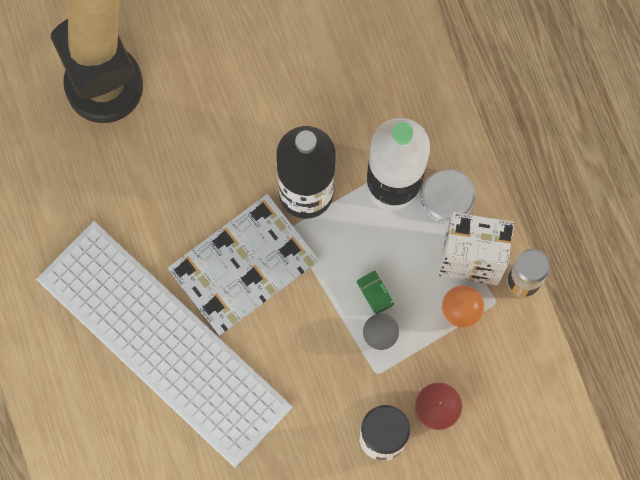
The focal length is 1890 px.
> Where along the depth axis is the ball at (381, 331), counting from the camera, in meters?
2.91 m
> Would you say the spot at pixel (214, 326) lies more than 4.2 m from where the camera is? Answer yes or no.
no
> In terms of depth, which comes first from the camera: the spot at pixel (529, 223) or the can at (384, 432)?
the can at (384, 432)
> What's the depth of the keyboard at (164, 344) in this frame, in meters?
2.95 m
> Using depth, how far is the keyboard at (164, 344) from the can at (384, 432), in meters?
0.38 m
